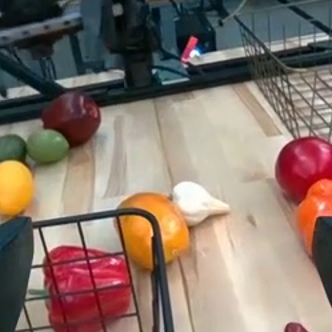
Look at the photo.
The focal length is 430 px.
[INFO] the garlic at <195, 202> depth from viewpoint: 0.45 meters
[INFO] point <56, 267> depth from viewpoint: 0.34 meters
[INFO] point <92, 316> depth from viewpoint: 0.34 meters
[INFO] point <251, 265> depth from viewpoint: 0.41 meters
